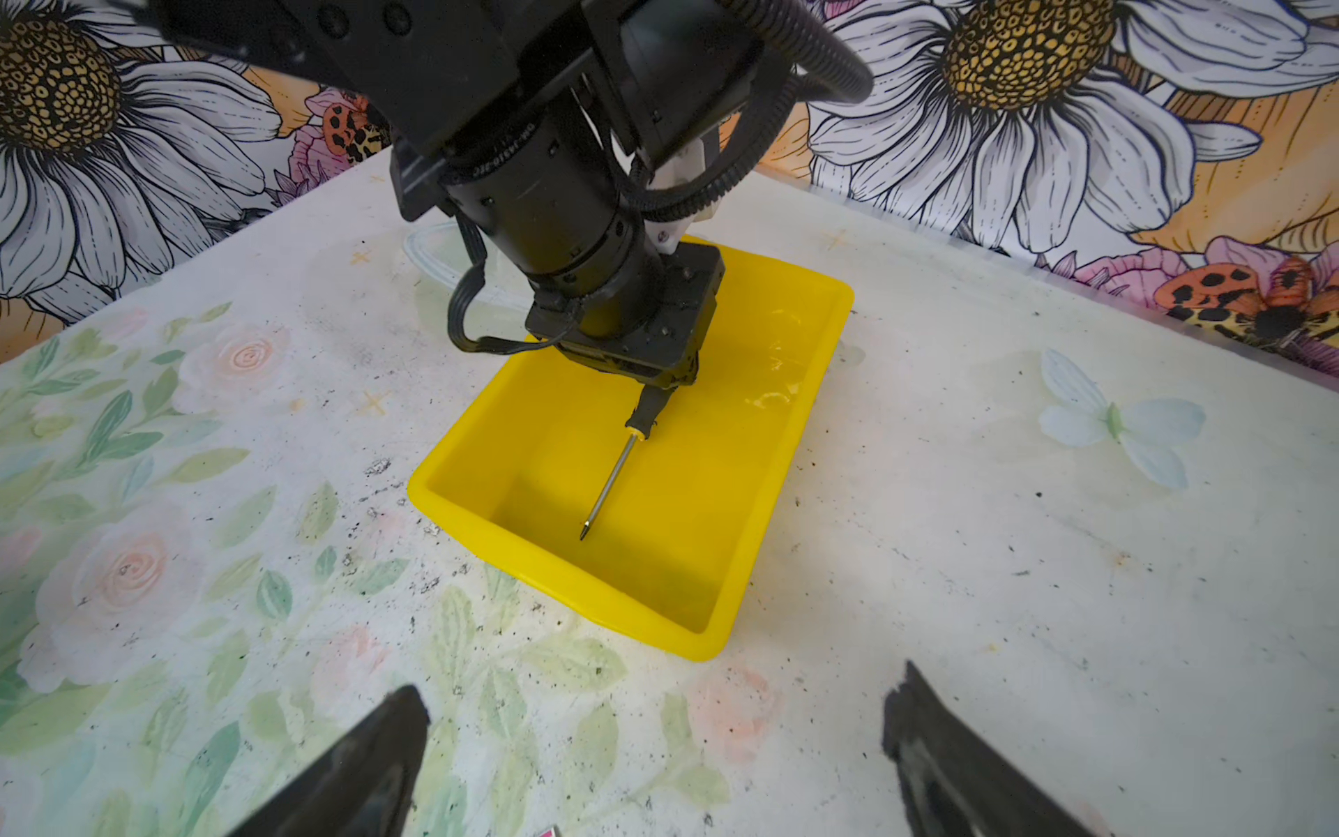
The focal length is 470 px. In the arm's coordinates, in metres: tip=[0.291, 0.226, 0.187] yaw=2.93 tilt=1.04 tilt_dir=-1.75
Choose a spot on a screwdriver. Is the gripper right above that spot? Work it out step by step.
Screwdriver: at (639, 423)
Where the gripper would land: (674, 740)
Offset right in the picture ≈ -0.018 m
Offset up in the picture ≈ 0.168 m
Picture right, in the arm's axes = (cos(yaw), sin(yaw)) = (cos(2.93), sin(2.93)) = (-0.978, 0.210)
Picture up, in the arm's axes = (-sin(yaw), cos(yaw)) = (-0.210, -0.978)
Move = offset right · picture right + offset up · picture up = -0.018 · (-0.978, 0.210) + 0.168 · (-0.210, -0.978) = (-0.018, -0.168) m
Goal = tip + move = (0.291, 0.226) + (-0.018, -0.168) = (0.273, 0.058) m
Length of the move = √((-0.018)² + (-0.168)²) = 0.169 m
Lined up (within 0.02 m)? 0.169 ≥ 0.02, so no
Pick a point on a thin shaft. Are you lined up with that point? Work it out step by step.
Thin shaft: at (611, 486)
Where the gripper would land: (674, 740)
Offset right in the picture ≈ -0.038 m
Offset up in the picture ≈ 0.138 m
Picture right, in the arm's axes = (cos(yaw), sin(yaw)) = (cos(2.93), sin(2.93)) = (-0.978, 0.210)
Picture up, in the arm's axes = (-sin(yaw), cos(yaw)) = (-0.210, -0.978)
Move = offset right · picture right + offset up · picture up = -0.038 · (-0.978, 0.210) + 0.138 · (-0.210, -0.978) = (0.008, -0.143) m
Goal = tip + move = (0.291, 0.226) + (0.008, -0.143) = (0.299, 0.083) m
Length of the move = √(0.008² + (-0.143)²) = 0.143 m
Lined up (within 0.02 m)? 0.143 ≥ 0.02, so no
